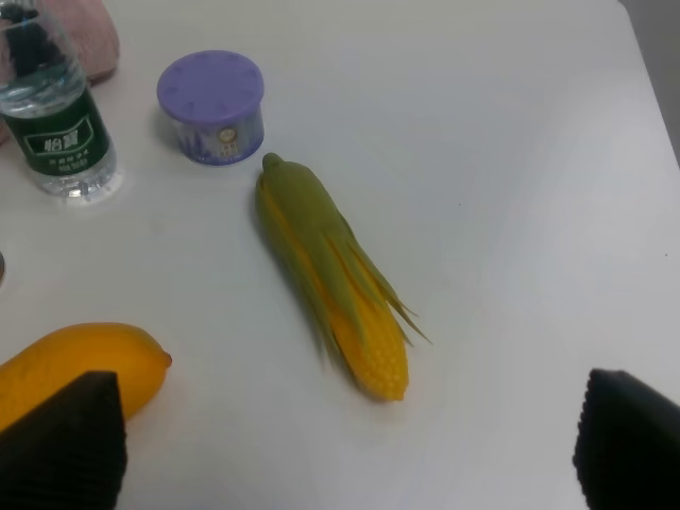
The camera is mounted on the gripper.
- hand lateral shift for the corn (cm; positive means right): -0.8
